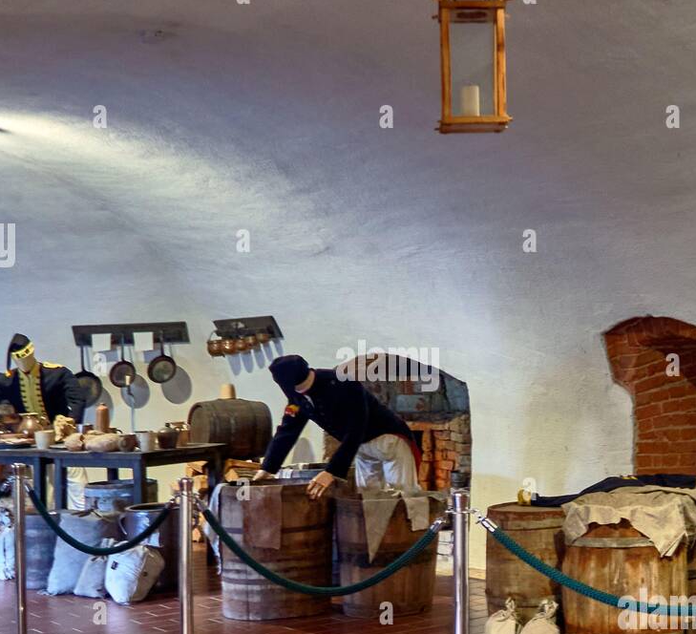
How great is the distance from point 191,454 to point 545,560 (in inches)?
146

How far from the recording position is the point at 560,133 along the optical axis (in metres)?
7.31

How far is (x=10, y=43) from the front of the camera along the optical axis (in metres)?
7.81

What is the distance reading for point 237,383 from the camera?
11.7m

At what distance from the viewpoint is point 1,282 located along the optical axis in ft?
41.7

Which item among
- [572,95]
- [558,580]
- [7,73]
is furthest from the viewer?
[7,73]

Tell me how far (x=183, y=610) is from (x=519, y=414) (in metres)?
4.04

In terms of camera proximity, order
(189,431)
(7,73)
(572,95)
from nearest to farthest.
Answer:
(572,95) < (7,73) < (189,431)

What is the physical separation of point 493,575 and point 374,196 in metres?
3.36

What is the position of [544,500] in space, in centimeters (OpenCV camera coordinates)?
(105, 98, 688)

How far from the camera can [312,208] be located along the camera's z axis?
31.3ft

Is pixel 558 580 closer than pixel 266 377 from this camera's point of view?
Yes

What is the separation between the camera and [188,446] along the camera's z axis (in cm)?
949

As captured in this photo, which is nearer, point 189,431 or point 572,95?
point 572,95

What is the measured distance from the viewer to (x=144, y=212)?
11101mm

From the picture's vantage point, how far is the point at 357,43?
7.18 m

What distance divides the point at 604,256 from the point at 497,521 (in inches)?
86.0

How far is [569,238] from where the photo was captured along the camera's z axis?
807 cm

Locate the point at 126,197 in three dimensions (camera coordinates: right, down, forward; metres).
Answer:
(-1.83, -0.99, 10.96)

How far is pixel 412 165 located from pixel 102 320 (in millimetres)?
4963

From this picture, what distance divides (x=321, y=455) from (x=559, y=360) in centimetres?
312

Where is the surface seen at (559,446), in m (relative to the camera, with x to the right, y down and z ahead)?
(1.43, 0.87, 8.76)
